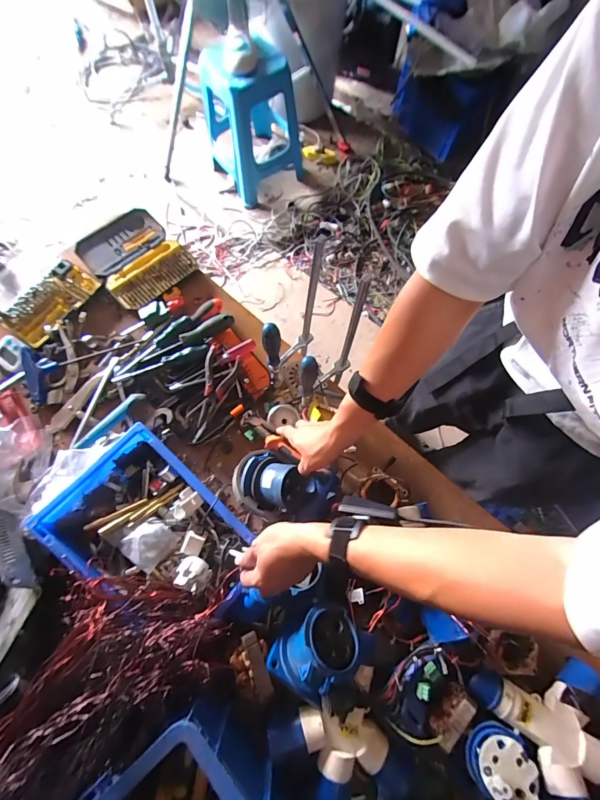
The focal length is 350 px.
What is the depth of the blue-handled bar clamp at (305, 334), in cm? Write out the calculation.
Endpoints: (322, 233), (272, 382)
Real size ≈ 26.5 cm
Size in pixels = √((322 - 272)² + (382 - 233)²) = 157 px
Distance from the camera = focal length × real size / size in pixels = 350 × 26.5 / 157 = 59.1 cm
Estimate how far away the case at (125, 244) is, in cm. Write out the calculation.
Endpoints: (86, 266), (155, 219)
Real size ≈ 19.0 cm
Size in pixels = √((155 - 86)² + (266 - 219)²) = 83 px
Distance from the camera = focal length × real size / size in pixels = 350 × 19.0 / 83 = 80.1 cm
